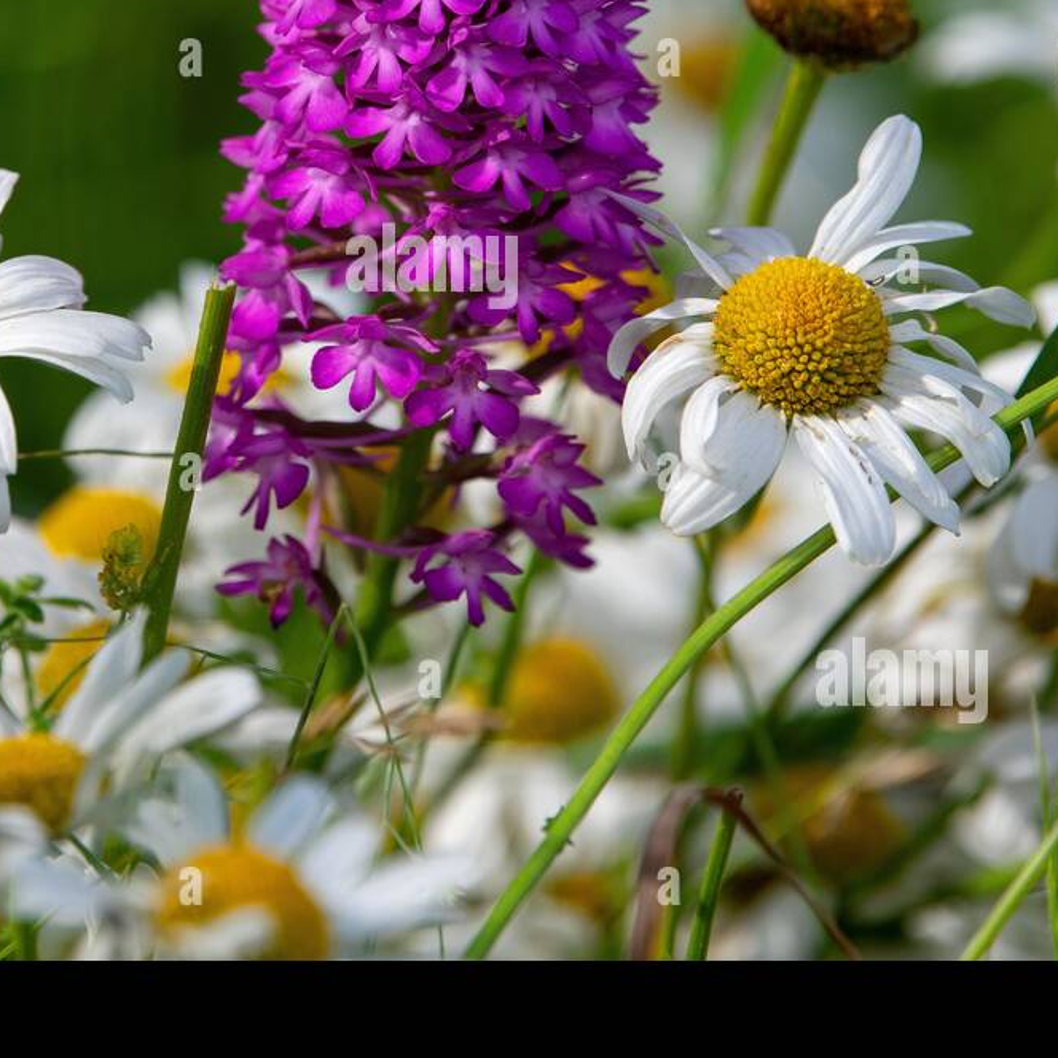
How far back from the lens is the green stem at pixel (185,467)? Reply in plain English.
About 24.7 cm.
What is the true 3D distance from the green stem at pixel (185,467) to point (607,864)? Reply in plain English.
~10.2 cm
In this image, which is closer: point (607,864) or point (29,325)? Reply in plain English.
Point (29,325) is the nearer one.
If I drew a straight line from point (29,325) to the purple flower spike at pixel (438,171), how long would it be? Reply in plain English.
3.7 cm or so.
